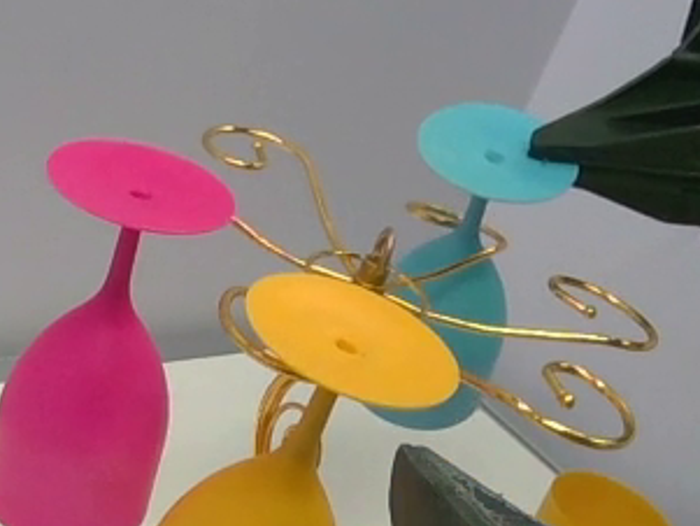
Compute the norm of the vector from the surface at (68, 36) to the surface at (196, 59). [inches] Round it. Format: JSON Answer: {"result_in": 5}
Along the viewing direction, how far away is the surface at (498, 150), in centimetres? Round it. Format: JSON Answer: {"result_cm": 45}
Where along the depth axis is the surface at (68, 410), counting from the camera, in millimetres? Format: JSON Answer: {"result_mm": 361}
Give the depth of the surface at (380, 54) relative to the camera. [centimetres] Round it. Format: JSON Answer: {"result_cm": 88}
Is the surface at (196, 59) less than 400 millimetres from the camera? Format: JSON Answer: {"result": false}
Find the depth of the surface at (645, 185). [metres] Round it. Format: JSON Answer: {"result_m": 0.45}
